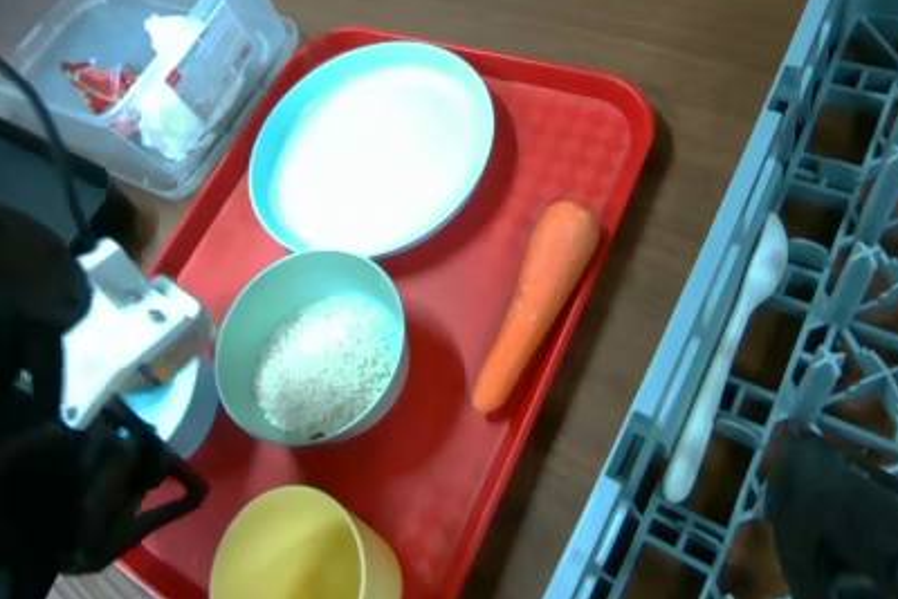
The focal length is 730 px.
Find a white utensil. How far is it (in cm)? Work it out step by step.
Position in the image: (724, 353)
Opposite edges: (672, 502), (783, 227)
Span in the image = sqrt((783 - 672)^2 + (502 - 227)^2) = 297 px
True span ≈ 15.0 cm
Distance = focal length * true span / span in the image = 730 * 15.0 / 297 = 36.9 cm
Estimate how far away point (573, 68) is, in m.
0.497
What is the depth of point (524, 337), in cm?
40.6
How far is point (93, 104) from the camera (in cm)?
65.7
